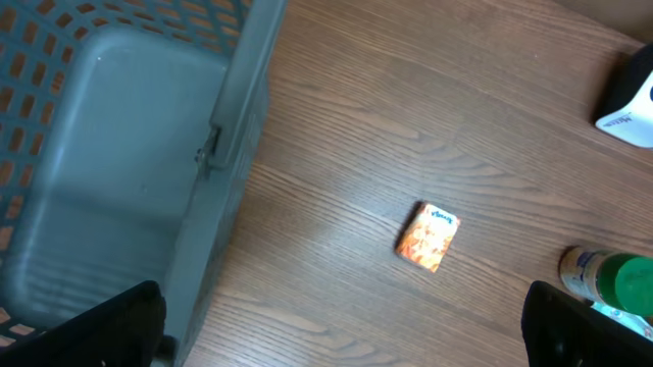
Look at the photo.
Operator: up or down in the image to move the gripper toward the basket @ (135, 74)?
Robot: Up
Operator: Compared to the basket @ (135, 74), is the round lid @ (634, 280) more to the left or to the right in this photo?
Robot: Right
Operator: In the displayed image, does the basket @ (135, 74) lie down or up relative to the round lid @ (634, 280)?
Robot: Up
